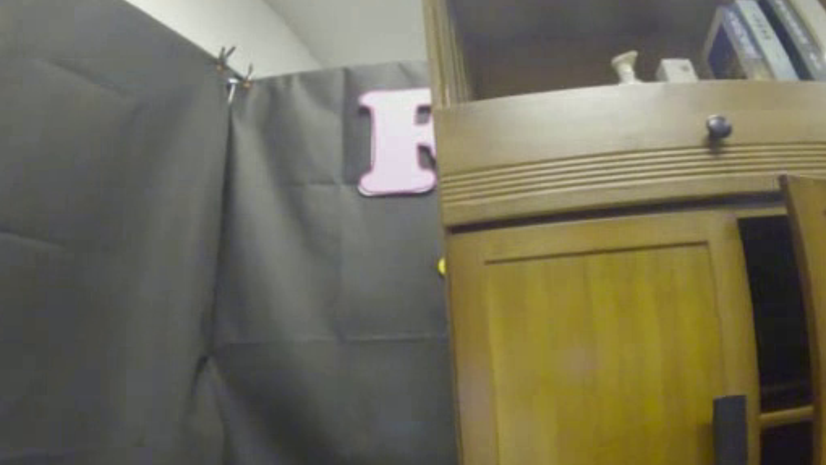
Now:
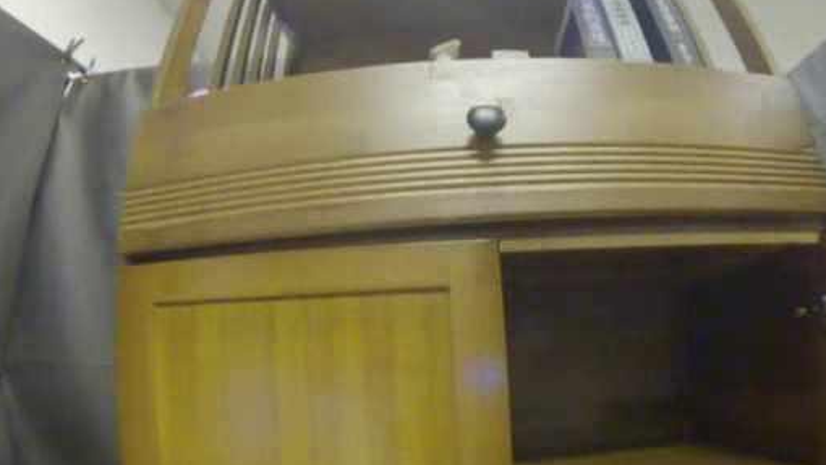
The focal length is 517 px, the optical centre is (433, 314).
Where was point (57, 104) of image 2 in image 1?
[226, 106]
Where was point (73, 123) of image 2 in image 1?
[248, 124]
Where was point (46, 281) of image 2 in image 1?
[233, 266]
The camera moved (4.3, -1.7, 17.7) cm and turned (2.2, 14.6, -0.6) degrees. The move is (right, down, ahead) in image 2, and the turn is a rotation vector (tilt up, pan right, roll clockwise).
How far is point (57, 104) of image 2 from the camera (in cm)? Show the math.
Match in image 1: (226, 106)
Lens distortion: too large to triangulate
Estimated depth ≈ 103.7 cm
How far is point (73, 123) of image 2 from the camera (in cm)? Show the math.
Match in image 1: (248, 124)
Lens distortion: too large to triangulate
Estimated depth ≈ 104.4 cm
